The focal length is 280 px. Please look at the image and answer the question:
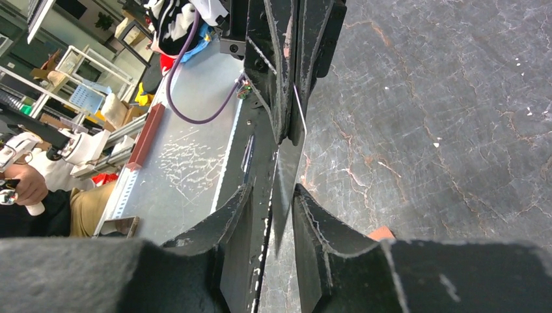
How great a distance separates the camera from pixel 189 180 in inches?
21.98

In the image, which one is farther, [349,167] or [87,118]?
[87,118]

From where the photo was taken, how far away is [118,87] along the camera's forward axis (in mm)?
4283

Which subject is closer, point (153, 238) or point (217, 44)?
point (153, 238)

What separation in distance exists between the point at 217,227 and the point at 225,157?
436 mm

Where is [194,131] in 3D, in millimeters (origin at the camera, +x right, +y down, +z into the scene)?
(-181, -59, 640)

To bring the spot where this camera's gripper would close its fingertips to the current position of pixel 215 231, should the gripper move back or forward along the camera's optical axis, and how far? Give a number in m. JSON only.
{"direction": "back", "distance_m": 0.065}

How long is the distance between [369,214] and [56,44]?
5829 millimetres

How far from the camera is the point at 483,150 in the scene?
0.265m

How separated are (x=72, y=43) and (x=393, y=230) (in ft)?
19.386

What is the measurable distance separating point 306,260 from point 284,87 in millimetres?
87

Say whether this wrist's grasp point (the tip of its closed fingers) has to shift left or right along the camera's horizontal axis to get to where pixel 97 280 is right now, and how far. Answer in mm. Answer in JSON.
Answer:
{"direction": "left", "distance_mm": 18}

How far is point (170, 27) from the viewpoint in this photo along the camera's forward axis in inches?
34.15

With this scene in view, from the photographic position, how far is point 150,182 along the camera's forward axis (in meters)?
0.661

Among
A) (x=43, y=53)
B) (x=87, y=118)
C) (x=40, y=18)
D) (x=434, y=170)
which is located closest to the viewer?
(x=434, y=170)

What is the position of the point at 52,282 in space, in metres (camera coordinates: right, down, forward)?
(-0.025, 0.014, 0.031)

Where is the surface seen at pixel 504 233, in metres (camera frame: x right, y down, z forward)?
(0.187, 0.062, 0.228)

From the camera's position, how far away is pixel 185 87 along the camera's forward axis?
80.6 centimetres

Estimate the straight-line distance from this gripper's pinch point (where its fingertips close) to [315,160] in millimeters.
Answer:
245

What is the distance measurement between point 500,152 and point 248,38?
24.7 centimetres

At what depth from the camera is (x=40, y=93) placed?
3.227m

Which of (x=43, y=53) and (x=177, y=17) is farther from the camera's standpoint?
(x=43, y=53)

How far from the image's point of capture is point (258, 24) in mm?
174

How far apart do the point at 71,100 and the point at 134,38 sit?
3.220ft

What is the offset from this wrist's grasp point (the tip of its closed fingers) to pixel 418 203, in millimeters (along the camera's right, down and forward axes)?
(145, 29, 130)

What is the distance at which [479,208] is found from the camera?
9.67 inches

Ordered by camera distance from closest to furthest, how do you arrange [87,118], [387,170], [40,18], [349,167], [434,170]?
[434,170], [387,170], [349,167], [40,18], [87,118]
